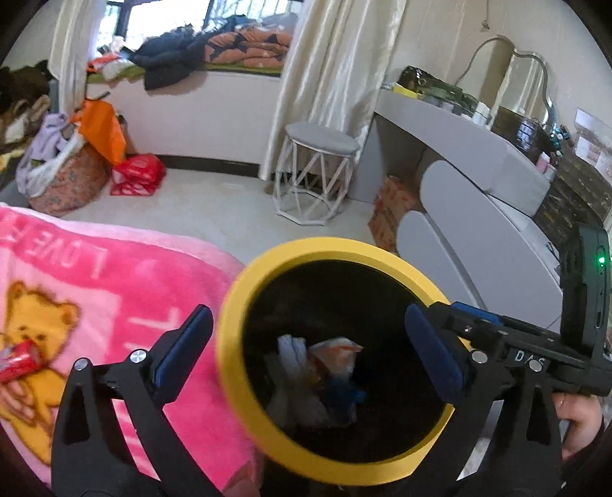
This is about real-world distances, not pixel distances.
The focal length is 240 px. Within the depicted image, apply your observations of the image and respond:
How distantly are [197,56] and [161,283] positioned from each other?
1273mm

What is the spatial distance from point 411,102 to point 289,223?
803mm

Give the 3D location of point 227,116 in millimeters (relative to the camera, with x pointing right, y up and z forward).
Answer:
(-444, 718, 1149)

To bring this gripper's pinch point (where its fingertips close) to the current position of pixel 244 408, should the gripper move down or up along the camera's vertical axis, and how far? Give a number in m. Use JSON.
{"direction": "down", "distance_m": 0.075}

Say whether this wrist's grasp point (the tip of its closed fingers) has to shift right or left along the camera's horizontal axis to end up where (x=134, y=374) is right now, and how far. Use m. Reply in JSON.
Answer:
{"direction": "left", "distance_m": 0.057}

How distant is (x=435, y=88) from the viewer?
0.849 m

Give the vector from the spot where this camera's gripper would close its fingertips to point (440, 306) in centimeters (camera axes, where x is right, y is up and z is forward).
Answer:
(9.9, -1.1, 1.8)

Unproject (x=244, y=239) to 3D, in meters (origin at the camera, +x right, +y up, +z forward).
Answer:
(-0.272, 0.019, 1.025)

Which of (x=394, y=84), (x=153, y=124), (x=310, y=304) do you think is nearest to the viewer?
(x=310, y=304)

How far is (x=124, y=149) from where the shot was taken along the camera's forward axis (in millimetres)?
1003

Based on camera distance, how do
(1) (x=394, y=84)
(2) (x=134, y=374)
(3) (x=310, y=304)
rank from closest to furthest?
(2) (x=134, y=374) → (3) (x=310, y=304) → (1) (x=394, y=84)

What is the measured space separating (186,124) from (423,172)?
1.448 metres

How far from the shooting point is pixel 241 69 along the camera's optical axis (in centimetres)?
95.8

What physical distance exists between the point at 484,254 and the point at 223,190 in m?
1.253

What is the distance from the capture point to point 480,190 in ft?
1.496

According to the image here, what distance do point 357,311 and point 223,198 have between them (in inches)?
42.55

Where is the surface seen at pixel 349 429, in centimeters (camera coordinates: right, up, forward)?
(6.8, -29.2, 28.1)

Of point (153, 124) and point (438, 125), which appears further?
point (153, 124)

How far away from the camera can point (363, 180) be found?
140.8cm

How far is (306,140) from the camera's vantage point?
919mm

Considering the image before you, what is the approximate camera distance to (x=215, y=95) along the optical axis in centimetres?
104.7

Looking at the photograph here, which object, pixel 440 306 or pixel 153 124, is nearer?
pixel 440 306

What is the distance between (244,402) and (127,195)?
1369 mm

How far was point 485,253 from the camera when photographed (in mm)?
426

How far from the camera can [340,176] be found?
118.8cm

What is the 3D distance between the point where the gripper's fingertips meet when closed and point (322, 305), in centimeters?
19.8
